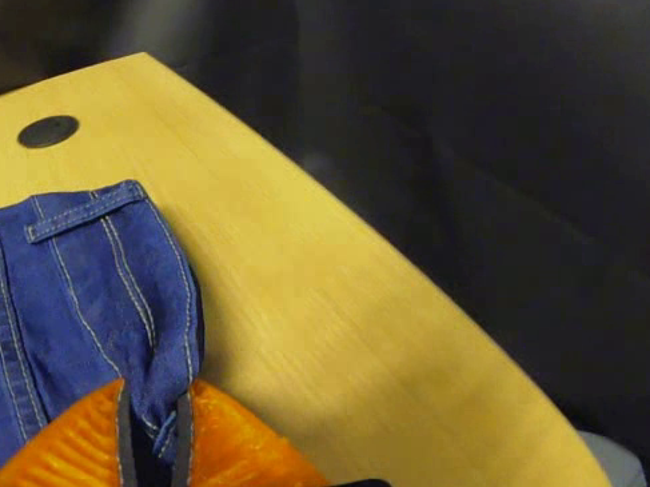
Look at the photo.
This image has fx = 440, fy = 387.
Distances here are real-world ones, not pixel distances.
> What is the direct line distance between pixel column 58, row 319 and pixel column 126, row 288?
3.1 cm
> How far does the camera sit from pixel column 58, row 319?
13.9 cm
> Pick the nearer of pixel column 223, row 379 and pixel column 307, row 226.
Pixel column 223, row 379
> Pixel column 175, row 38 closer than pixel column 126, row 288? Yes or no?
No
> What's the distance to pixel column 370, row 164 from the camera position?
53.5 cm
